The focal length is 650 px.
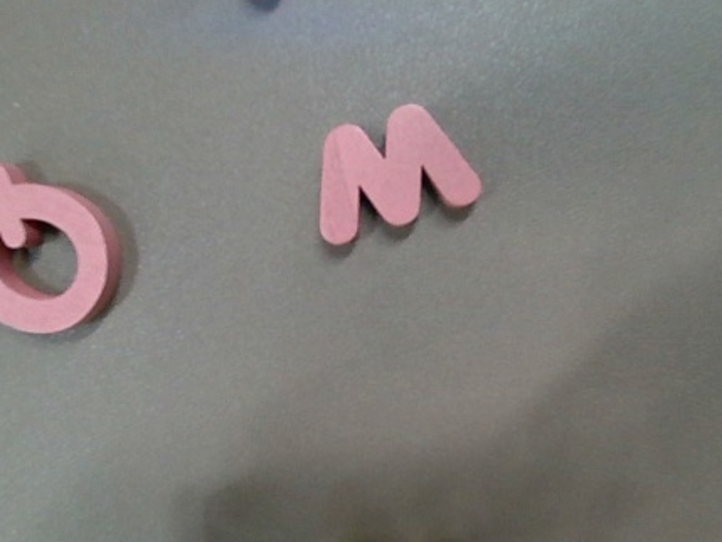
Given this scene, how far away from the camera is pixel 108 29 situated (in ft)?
0.498

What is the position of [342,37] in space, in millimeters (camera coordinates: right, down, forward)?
(-4, -51, 148)

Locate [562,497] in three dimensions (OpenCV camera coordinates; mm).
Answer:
(49, 54, 150)

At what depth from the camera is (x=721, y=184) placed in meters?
0.144

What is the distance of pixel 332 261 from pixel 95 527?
0.088 meters

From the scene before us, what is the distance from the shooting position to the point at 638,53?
0.144 m

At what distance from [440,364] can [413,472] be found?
2.7 cm

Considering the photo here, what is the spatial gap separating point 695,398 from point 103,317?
0.461ft

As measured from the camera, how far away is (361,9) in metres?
0.148

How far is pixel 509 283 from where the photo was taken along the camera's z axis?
14.8 cm

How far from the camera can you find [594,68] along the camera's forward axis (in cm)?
14.4

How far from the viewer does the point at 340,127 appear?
0.464 ft

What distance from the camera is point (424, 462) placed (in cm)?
15.2

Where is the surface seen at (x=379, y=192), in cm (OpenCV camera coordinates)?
(0.4, -1.7, 14.2)

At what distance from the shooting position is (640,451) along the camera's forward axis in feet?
0.486

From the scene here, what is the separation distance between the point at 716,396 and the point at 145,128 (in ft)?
0.478

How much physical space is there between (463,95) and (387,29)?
0.87 inches

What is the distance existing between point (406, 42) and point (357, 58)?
0.011 metres
